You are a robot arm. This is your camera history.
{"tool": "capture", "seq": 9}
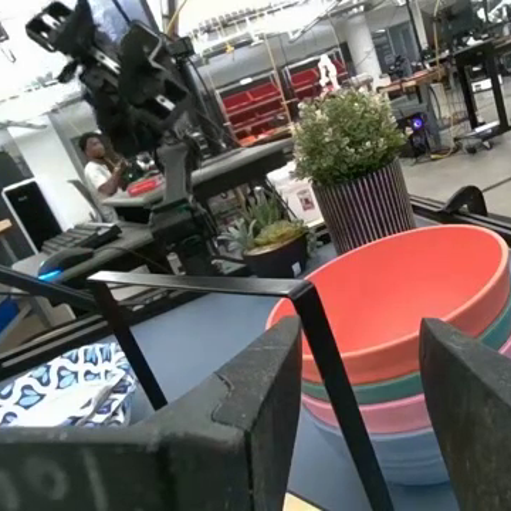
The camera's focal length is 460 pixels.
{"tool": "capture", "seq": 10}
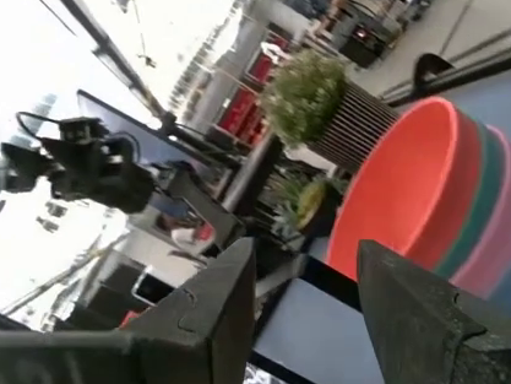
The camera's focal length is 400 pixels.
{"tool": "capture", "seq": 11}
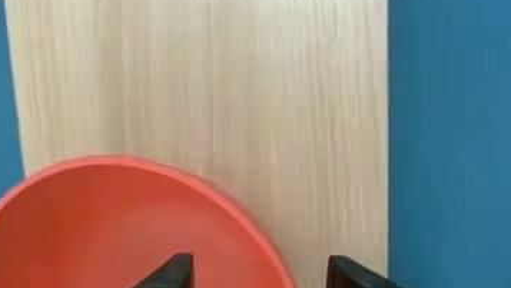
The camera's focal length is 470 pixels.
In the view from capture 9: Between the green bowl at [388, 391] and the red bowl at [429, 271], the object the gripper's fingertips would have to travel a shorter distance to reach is the green bowl.
